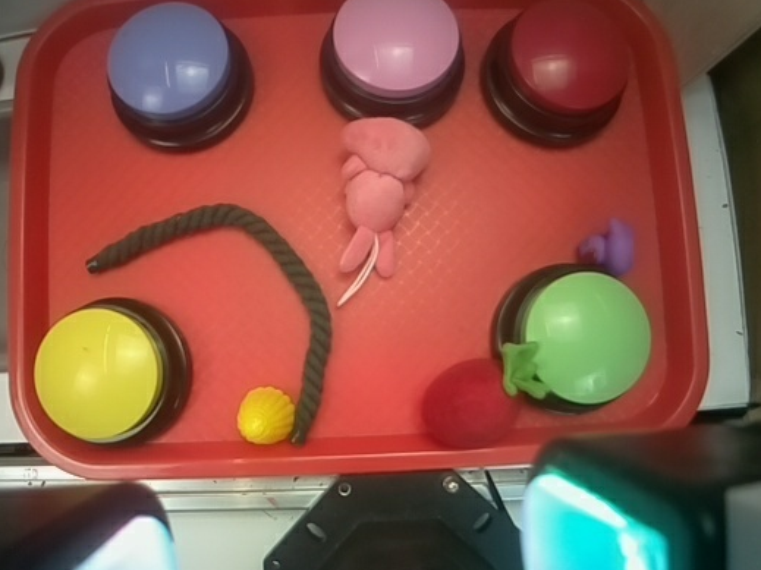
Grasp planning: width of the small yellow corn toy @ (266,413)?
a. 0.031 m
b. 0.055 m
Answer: a
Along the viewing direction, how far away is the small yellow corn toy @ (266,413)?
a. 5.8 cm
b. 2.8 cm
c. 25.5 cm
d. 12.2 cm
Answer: c
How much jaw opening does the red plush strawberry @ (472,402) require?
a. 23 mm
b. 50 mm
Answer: b
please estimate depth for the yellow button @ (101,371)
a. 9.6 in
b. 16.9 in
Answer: a
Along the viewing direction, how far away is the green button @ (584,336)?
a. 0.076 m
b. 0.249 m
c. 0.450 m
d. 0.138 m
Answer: b
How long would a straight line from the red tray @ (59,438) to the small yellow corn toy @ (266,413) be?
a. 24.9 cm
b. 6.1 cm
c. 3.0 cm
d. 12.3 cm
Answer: d
